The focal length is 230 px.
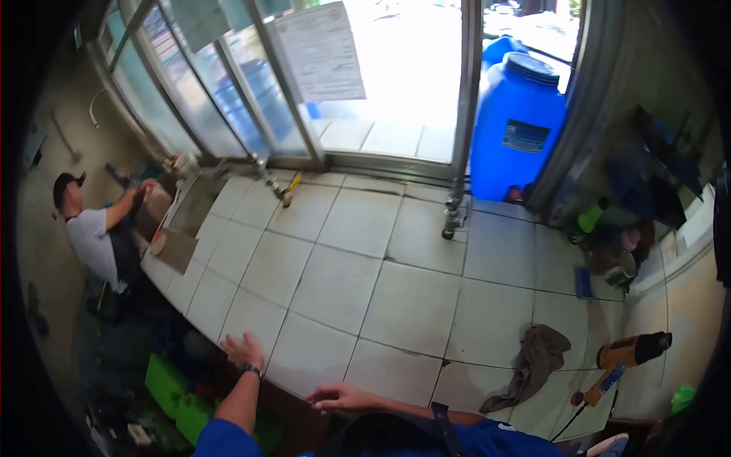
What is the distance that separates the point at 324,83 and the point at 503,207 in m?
0.59

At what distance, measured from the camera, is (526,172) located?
19.31 inches

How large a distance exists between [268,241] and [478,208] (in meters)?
0.63

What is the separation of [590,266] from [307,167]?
3.193ft

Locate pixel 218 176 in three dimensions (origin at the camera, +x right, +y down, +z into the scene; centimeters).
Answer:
(-74.2, -23.6, 89.7)

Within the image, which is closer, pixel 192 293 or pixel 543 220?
pixel 543 220

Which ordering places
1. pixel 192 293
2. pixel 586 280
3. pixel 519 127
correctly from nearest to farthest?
pixel 519 127
pixel 586 280
pixel 192 293

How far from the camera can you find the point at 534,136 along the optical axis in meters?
0.38

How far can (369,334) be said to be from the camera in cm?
49.9

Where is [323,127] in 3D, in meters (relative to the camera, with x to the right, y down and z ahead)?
(-0.498, -0.932, 2.000)

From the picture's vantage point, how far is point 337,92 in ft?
1.73

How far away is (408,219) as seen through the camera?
633 mm

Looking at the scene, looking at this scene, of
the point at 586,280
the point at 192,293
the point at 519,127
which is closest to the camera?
the point at 519,127

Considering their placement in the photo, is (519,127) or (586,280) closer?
(519,127)

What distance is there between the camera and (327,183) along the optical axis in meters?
0.76

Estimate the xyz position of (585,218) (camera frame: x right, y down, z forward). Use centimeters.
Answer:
(52.6, -2.3, 41.4)

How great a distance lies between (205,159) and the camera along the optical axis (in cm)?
94.6

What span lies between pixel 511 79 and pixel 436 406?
0.58 metres

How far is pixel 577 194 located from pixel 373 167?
63.0cm

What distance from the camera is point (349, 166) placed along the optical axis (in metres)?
0.80

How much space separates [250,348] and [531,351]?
689 millimetres

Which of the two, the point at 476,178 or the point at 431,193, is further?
the point at 431,193

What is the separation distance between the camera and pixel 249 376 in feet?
1.26
